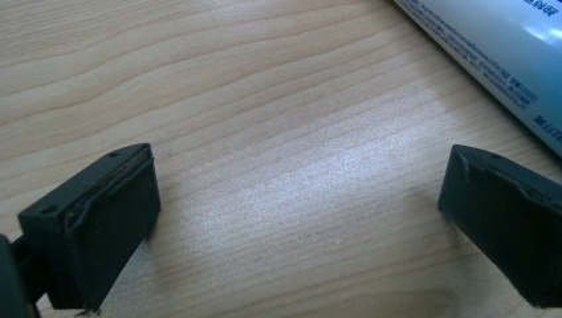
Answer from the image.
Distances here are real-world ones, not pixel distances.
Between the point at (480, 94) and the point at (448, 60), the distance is 0.020 metres.
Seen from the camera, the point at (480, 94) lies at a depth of 0.118 metres.
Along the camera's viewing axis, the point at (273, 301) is 0.088 metres out.
